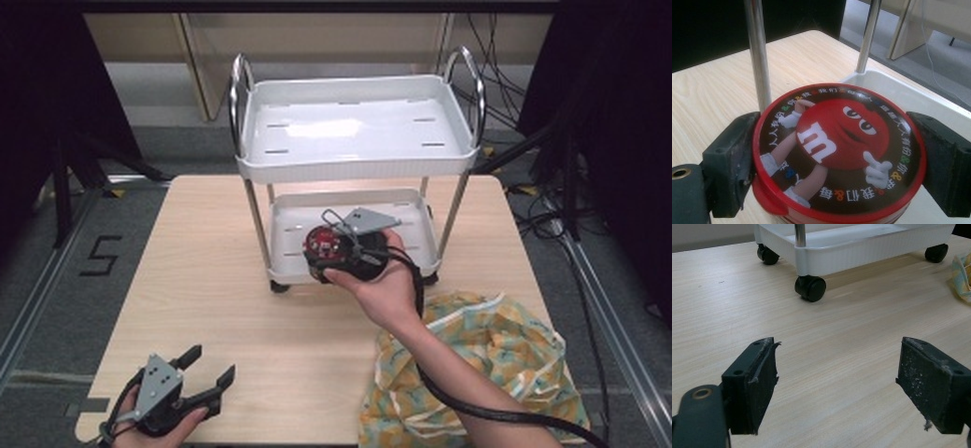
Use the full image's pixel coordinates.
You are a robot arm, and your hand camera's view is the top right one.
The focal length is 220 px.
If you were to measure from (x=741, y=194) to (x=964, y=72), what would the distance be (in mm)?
2130

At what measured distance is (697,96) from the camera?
0.359 metres

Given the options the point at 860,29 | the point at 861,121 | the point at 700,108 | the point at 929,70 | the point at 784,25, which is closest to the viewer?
the point at 861,121

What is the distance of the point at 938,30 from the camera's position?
1.574 meters

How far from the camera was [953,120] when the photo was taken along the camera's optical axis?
28.0 centimetres

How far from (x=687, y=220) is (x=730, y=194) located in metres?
0.021

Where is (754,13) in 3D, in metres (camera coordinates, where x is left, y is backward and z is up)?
(0.046, -0.146, 0.067)

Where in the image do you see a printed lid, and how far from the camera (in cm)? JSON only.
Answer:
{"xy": [840, 153], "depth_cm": 7.9}

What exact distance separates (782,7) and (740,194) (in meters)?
0.875

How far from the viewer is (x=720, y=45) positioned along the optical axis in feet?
2.333

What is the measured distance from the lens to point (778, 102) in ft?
0.311

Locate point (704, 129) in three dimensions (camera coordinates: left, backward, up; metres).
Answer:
(0.170, -0.311, -0.025)

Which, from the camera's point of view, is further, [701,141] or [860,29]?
[860,29]

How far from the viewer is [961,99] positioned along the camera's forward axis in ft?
5.077

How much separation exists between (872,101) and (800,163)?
45mm

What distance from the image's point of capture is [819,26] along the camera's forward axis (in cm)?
101.0

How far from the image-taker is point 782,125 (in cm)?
8.6

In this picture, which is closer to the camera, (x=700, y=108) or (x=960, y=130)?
(x=960, y=130)
